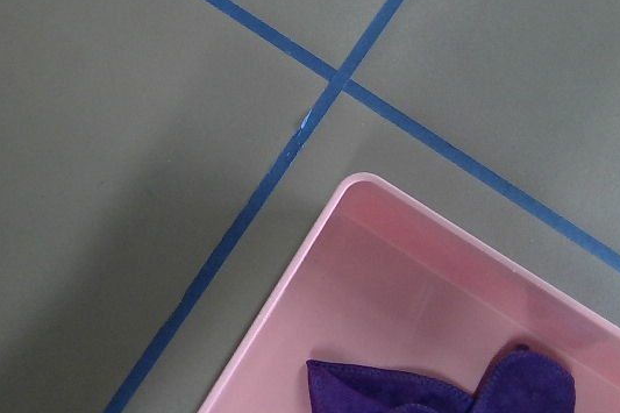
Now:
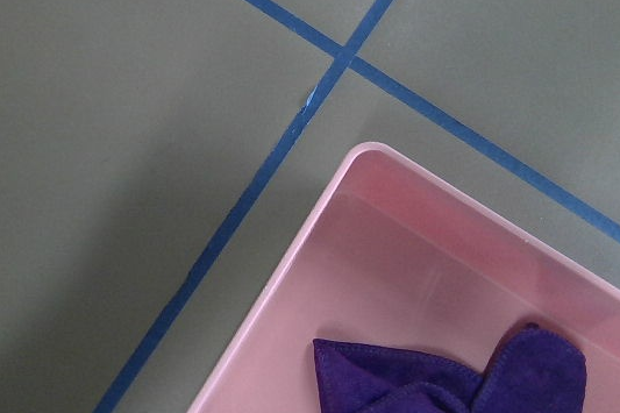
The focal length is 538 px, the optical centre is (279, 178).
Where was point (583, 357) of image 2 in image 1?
[572, 379]
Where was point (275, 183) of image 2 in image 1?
[270, 205]
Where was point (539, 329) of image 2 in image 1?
[529, 351]
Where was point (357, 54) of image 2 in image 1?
[351, 77]
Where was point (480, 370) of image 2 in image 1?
[471, 391]
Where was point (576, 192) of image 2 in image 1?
[566, 215]
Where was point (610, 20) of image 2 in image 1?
[600, 44]
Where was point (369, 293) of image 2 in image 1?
[362, 315]
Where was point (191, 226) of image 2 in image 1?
[187, 247]
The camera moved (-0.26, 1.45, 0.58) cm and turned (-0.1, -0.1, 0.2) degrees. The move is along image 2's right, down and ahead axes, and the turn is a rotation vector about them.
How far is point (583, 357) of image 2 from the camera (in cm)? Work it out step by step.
In image 1: (572, 379)
Lens distortion: small
Without the rotation = (572, 379) rotated by (0.1, 0.1, -0.2) degrees = (574, 377)
Parallax in y = 377 − 357 = 20 px
Pixels from centre = 377 − 178 = 199 px
Depth = (focal length × move down − pixels from centre × move ahead) / parallax = (538 × 1.45 − 199 × 0.58) / 20 = (780.1 − 115.42) / 20 = 664.68 / 20 = 33.2 cm
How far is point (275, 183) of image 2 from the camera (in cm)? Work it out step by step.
In image 1: (270, 205)
Lens distortion: small
Without the rotation = (270, 205) rotated by (0.1, 0.1, -0.2) degrees = (271, 204)
Parallax in y = 204 − 183 = 21 px
Pixels from centre = 204 − 178 = 26 px
Depth = (focal length × move down − pixels from centre × move ahead) / parallax = (538 × 1.45 − 26 × 0.58) / 21 = (780.1 − 15.08) / 21 = 765.02 / 21 = 36.4 cm
